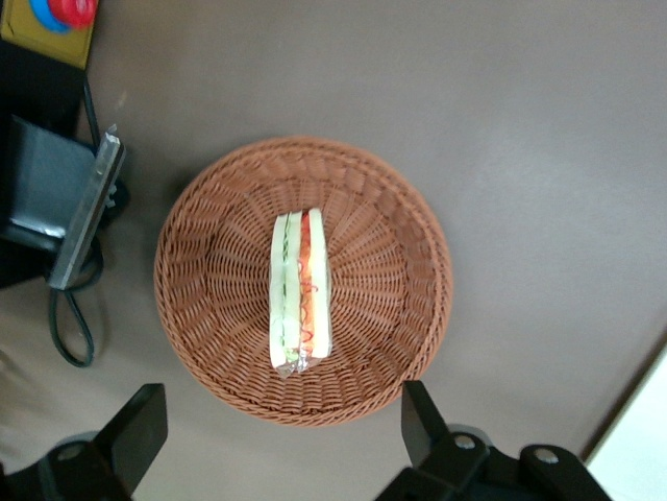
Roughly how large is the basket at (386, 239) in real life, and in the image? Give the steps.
Real size ~ 29.0 cm
Edges: (155, 281), (451, 281)
Size in pixels = 451 - 155 = 296 px
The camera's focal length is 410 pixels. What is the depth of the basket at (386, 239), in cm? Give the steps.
Depth = focal length * real size / size in pixels = 410 * 29.0 / 296 = 40.2 cm
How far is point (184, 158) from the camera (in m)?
0.429
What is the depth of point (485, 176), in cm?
41.5
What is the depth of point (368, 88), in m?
0.404
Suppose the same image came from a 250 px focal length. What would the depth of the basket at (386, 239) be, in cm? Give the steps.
Depth = focal length * real size / size in pixels = 250 * 29.0 / 296 = 24.5 cm
